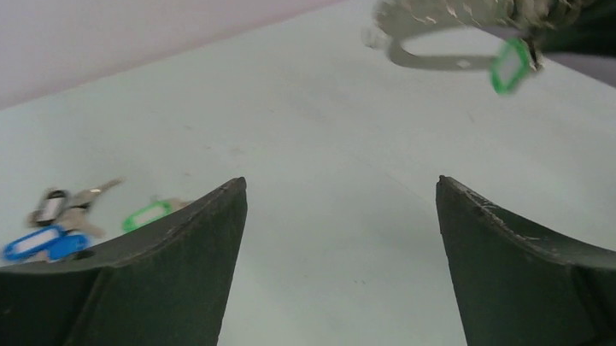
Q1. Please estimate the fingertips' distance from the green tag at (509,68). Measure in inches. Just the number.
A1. 5.6

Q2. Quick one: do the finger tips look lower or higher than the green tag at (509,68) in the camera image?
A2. lower

